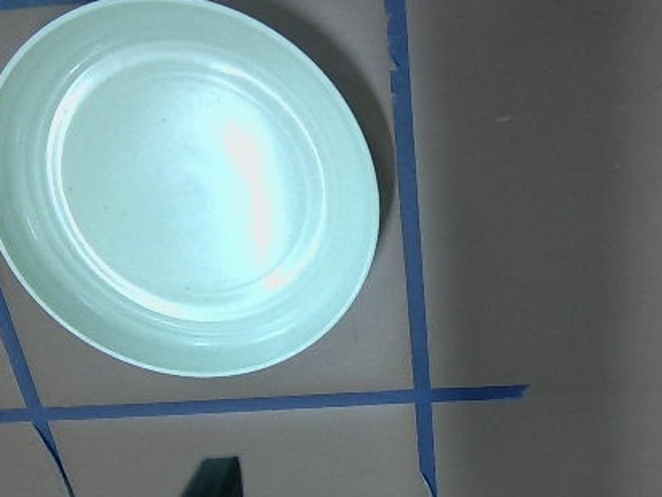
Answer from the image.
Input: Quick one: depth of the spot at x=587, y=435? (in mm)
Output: 435 millimetres.
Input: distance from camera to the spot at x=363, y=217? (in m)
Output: 0.377 metres.
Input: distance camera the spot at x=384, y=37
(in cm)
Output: 36.0 centimetres.
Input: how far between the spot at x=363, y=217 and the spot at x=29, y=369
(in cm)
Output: 22.8 centimetres.
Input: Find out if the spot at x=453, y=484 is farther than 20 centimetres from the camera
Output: Yes.
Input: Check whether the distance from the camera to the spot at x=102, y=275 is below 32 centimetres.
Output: No.
